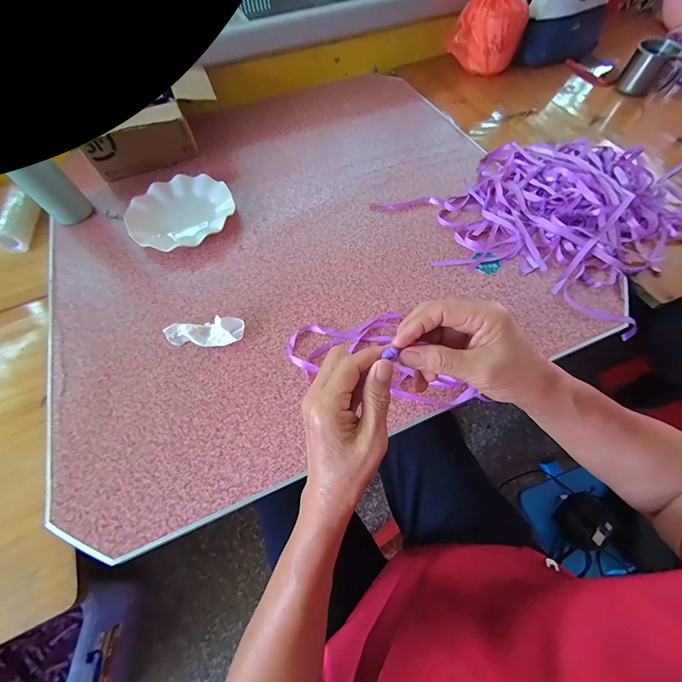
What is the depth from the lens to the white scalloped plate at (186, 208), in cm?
55.0
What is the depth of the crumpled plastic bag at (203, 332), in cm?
43.9
